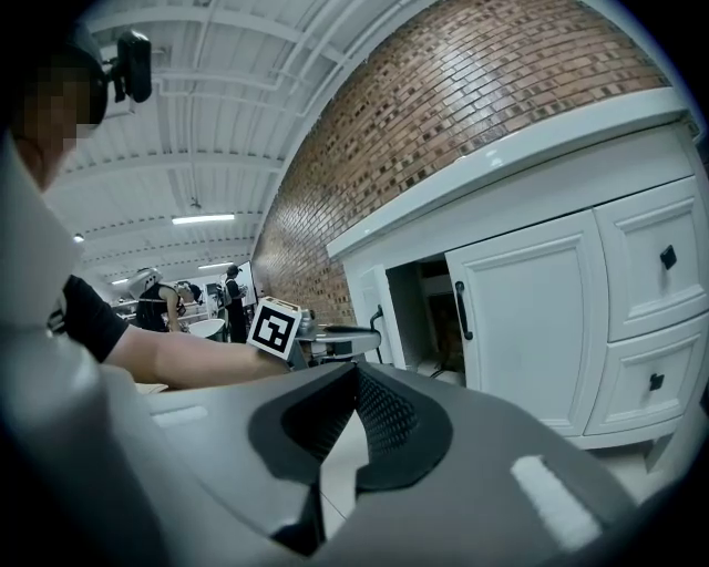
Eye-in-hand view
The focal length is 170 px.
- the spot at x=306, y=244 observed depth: 186.3 cm
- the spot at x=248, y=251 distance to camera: 458.2 cm
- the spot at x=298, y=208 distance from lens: 192.8 cm
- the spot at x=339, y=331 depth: 27.8 cm
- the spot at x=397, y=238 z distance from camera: 41.6 cm
